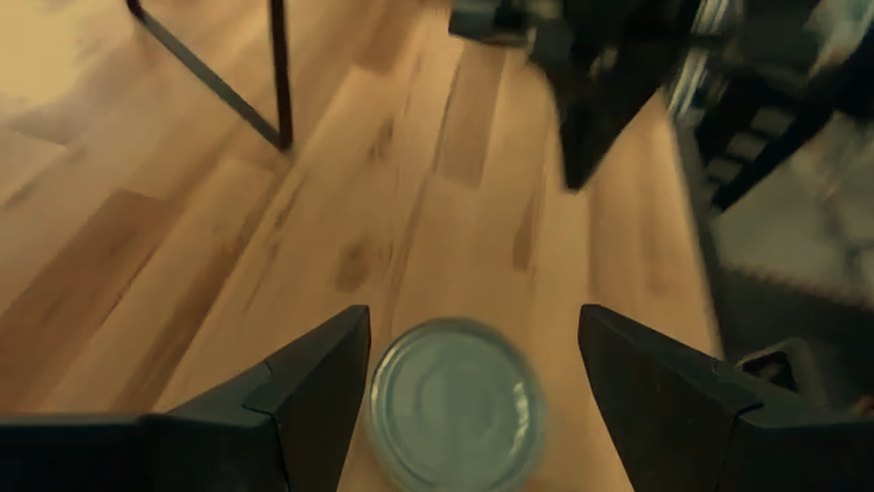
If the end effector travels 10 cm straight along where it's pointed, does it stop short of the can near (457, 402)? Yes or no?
No
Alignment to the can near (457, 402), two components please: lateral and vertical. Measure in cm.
Left: 0.2 cm / down: 8.3 cm
